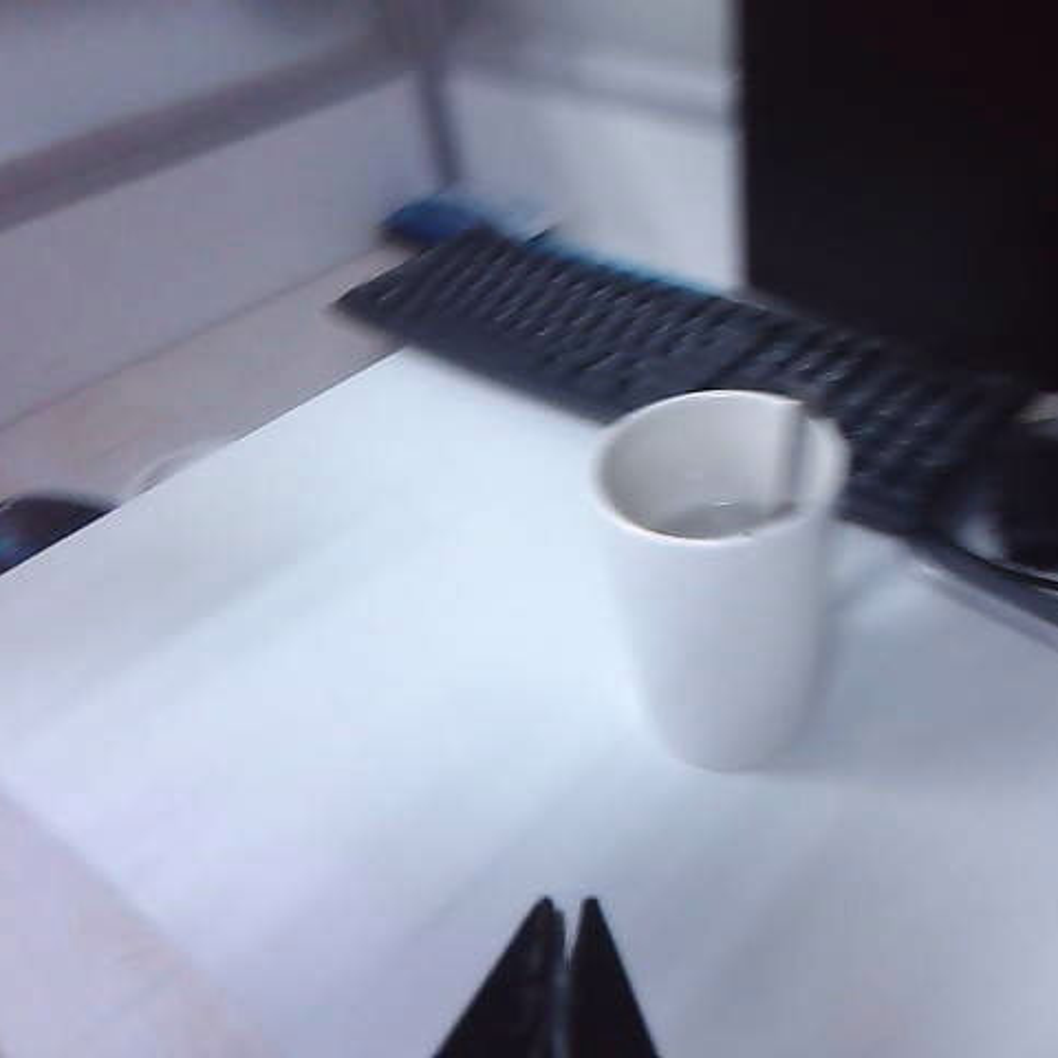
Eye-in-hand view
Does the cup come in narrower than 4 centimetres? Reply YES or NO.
NO
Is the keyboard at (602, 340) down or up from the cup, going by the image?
up
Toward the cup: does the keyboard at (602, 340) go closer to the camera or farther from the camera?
closer
